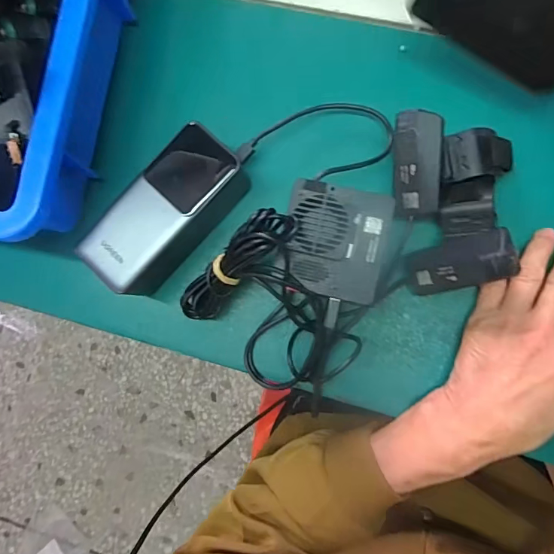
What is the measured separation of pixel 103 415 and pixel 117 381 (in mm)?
99

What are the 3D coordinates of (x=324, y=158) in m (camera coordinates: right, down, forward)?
(0.039, -0.096, 0.339)

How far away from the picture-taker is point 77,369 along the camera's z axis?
3.767 feet

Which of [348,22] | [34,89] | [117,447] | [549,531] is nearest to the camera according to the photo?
[34,89]

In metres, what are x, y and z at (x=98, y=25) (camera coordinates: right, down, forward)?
(-0.128, -0.181, 0.301)

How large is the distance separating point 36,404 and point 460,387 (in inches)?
48.06

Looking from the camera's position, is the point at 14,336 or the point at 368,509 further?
the point at 14,336

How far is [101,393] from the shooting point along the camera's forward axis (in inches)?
44.66

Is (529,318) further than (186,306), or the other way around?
(186,306)

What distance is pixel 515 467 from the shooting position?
44.8 centimetres

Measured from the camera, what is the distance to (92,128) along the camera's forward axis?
0.33 m

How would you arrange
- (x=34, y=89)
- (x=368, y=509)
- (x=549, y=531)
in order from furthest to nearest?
(x=549, y=531)
(x=368, y=509)
(x=34, y=89)

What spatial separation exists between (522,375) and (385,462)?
0.349 ft

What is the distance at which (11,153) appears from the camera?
280mm

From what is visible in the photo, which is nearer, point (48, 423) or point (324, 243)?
point (324, 243)

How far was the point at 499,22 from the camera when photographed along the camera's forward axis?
25.1 cm

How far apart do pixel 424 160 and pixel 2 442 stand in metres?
1.34

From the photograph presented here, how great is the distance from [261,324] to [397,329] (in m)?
0.10

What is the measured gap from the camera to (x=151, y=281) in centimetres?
32.8

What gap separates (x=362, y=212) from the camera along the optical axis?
0.941 feet

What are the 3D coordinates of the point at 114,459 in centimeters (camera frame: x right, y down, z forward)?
(-43.5, 48.7, 111.9)

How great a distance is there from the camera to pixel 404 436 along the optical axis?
29.1cm

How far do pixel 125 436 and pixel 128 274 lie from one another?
38.37 inches
